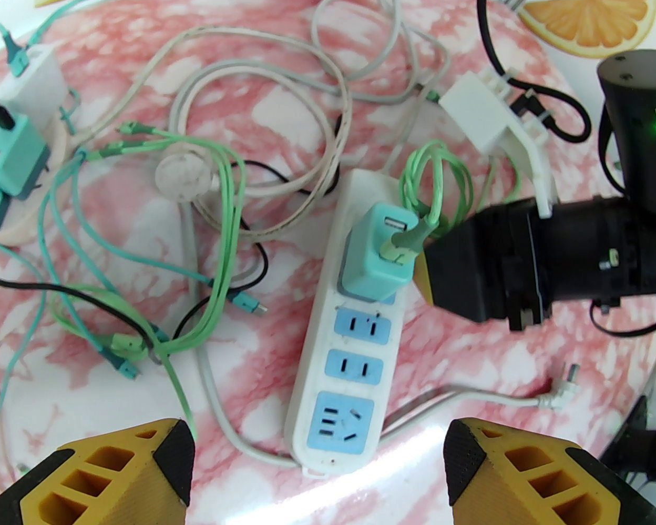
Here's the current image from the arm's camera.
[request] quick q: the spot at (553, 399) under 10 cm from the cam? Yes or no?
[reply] No
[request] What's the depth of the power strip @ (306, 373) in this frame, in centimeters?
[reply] About 18.5 cm.
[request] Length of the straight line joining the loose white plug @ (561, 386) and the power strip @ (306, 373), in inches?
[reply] Around 9.4 in, point to point.
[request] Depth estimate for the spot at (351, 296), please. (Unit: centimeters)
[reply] Estimated at 20.1 cm.
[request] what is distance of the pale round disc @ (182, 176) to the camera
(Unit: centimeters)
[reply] The camera is 19.1 cm from the pale round disc @ (182, 176).
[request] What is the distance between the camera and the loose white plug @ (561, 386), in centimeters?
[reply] About 25.0 cm from the camera.
